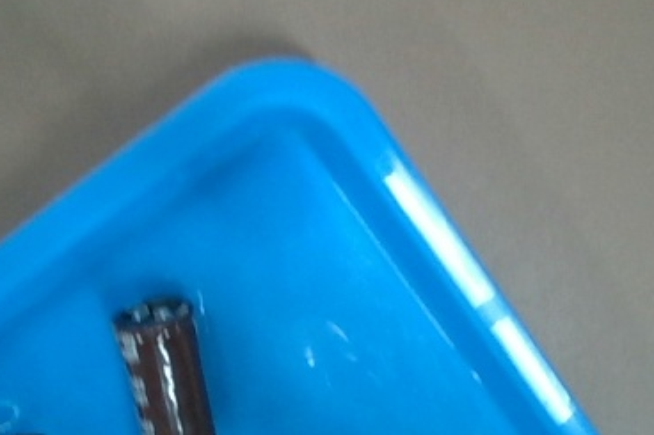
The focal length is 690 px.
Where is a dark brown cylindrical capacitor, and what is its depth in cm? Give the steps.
Position in the image: (157, 336)
Endpoints: (133, 398), (203, 383)
Span in pixels = √((203 - 133)² + (398 - 383)²) = 72 px
Real span ≈ 2.4 cm
Distance from the camera = focal length · real span / span in pixels = 690 · 2.4 / 72 = 23.0 cm
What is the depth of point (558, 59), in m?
0.252
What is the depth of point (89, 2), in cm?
23.6
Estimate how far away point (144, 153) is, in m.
0.218
